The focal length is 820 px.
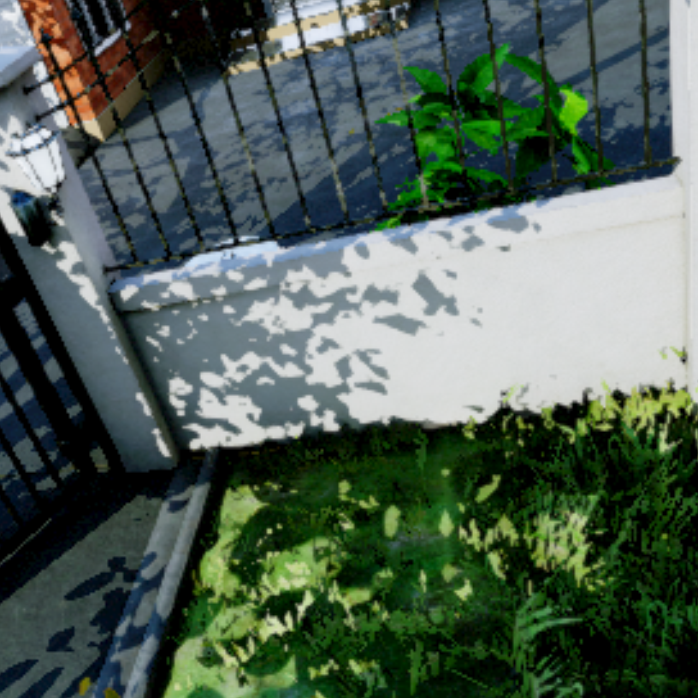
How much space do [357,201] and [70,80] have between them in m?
6.03

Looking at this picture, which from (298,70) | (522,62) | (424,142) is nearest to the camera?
(522,62)

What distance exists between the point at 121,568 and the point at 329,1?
12.1m

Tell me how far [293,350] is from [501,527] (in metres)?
1.46

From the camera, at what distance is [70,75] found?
1146 centimetres

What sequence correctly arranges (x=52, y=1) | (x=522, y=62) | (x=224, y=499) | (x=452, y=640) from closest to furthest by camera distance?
(x=452, y=640) < (x=522, y=62) < (x=224, y=499) < (x=52, y=1)

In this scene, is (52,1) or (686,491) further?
(52,1)

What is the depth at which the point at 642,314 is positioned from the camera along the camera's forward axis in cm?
438

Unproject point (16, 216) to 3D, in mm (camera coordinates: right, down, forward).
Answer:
(-1723, -678, 4055)

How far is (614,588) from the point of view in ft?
11.9

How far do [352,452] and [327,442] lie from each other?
21cm

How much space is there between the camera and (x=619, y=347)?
4.51 metres

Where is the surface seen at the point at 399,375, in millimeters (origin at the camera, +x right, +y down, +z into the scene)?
(255, 160, 4720)

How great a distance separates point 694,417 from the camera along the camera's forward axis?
4.58m

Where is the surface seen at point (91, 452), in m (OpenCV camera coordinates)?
(-1.78, 0.72, 5.42)

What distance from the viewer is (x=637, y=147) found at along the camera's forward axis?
734 cm

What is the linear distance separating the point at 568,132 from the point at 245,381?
7.37 feet

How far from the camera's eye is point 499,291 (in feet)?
14.3

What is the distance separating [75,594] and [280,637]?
1.28 meters

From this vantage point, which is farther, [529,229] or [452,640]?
[529,229]

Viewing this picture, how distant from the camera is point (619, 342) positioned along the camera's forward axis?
449 cm

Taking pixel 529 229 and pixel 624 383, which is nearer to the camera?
pixel 529 229

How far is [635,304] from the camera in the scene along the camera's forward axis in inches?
171
